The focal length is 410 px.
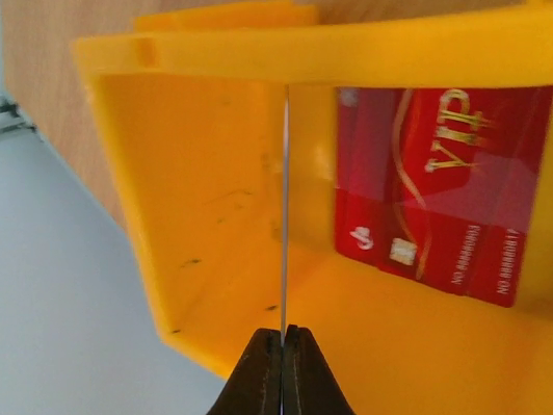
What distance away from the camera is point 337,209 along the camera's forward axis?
6.96 inches

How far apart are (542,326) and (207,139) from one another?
0.138 metres

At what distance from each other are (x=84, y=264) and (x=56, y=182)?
0.303 ft

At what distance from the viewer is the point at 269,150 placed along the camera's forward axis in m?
0.188

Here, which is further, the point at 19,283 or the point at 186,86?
the point at 19,283

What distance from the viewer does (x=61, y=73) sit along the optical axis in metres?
0.282

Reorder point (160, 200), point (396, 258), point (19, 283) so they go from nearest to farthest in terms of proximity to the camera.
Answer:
point (160, 200) < point (396, 258) < point (19, 283)

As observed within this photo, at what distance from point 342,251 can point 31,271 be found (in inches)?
11.55

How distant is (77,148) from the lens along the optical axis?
315 mm

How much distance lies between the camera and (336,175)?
0.172 m

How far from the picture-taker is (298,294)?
173 mm

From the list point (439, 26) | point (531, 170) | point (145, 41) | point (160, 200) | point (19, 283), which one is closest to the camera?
point (439, 26)

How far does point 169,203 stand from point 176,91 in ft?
0.130

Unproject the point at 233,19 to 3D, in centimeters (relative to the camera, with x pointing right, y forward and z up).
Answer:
(-1.3, 11.9, 5.5)

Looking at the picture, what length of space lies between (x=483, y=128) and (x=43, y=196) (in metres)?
0.391

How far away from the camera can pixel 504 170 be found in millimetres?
127

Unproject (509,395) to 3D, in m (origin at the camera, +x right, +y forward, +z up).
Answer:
(0.071, 0.122, -0.057)

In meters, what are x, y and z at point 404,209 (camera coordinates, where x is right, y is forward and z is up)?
(0.049, 0.155, -0.001)

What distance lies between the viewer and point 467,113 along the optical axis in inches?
4.96

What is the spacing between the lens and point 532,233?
0.134m

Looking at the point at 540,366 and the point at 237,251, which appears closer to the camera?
the point at 540,366

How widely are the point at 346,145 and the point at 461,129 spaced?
0.143 ft

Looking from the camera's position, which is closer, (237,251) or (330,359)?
(330,359)
